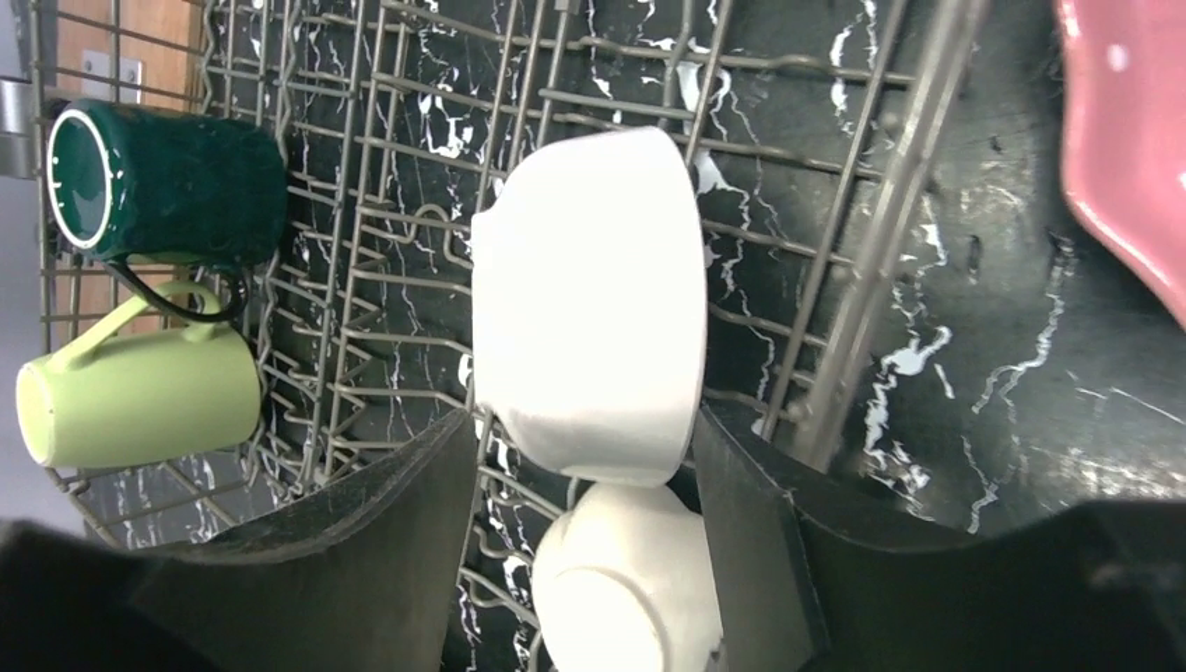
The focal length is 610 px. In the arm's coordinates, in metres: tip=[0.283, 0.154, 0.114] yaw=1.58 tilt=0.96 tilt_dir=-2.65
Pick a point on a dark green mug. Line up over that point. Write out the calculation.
Dark green mug: at (167, 181)
Spot straight below the gripper: (582, 408)
Error right in the image ≈ -0.261 m
Error up in the image ≈ 0.090 m
Image right, in the arm's axes = (cos(yaw), sin(yaw)) = (cos(1.58), sin(1.58)) = (-0.009, 1.000)
Image up, in the arm's axes = (-sin(yaw), cos(yaw)) = (-1.000, -0.009)
Move = error right × image right + error up × image up = -0.261 × (-0.009, 1.000) + 0.090 × (-1.000, -0.009) = (-0.088, -0.262) m
New position = tip + move = (0.283, 0.154) + (-0.088, -0.262) = (0.195, -0.108) m
Distance to move = √((-0.088)² + (-0.262)²) = 0.276 m
Already lined up (within 0.02 m)? 0.276 ≥ 0.02, so no
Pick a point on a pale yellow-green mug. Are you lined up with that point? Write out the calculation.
Pale yellow-green mug: at (146, 398)
Spot straight below the gripper: (582, 408)
Error right in the image ≈ -0.312 m
Error up in the image ≈ -0.025 m
Image right, in the arm's axes = (cos(yaw), sin(yaw)) = (cos(1.58), sin(1.58)) = (-0.009, 1.000)
Image up, in the arm's axes = (-sin(yaw), cos(yaw)) = (-1.000, -0.009)
Move = error right × image right + error up × image up = -0.312 × (-0.009, 1.000) + (-0.025) × (-1.000, -0.009) = (0.028, -0.312) m
New position = tip + move = (0.283, 0.154) + (0.028, -0.312) = (0.311, -0.158) m
Distance to move = √(0.028² + (-0.312)²) = 0.313 m
Lined up (within 0.02 m)? 0.313 ≥ 0.02, so no
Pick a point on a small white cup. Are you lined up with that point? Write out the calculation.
Small white cup: at (624, 591)
Spot straight below the gripper: (582, 408)
Error right in the image ≈ -0.017 m, ignoring height (the point only appears right of the landing spot because of the viewpoint)
Error up in the image ≈ -0.074 m
Image right, in the arm's axes = (cos(yaw), sin(yaw)) = (cos(1.58), sin(1.58)) = (-0.009, 1.000)
Image up, in the arm's axes = (-sin(yaw), cos(yaw)) = (-1.000, -0.009)
Move = error right × image right + error up × image up = -0.017 × (-0.009, 1.000) + (-0.074) × (-1.000, -0.009) = (0.074, -0.016) m
New position = tip + move = (0.283, 0.154) + (0.074, -0.016) = (0.357, 0.138) m
Distance to move = √(0.074² + (-0.016)²) = 0.076 m
Lined up (within 0.02 m)? 0.076 ≥ 0.02, so no
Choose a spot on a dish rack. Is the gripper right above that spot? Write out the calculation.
Dish rack: at (372, 132)
Spot straight below the gripper: (582, 408)
Error right in the image ≈ -0.194 m
Error up in the image ≈ 0.121 m
Image right, in the arm's axes = (cos(yaw), sin(yaw)) = (cos(1.58), sin(1.58)) = (-0.009, 1.000)
Image up, in the arm's axes = (-sin(yaw), cos(yaw)) = (-1.000, -0.009)
Move = error right × image right + error up × image up = -0.194 × (-0.009, 1.000) + 0.121 × (-1.000, -0.009) = (-0.119, -0.195) m
New position = tip + move = (0.283, 0.154) + (-0.119, -0.195) = (0.164, -0.041) m
Distance to move = √((-0.119)² + (-0.195)²) = 0.228 m
Lined up (within 0.02 m)? 0.228 ≥ 0.02, so no
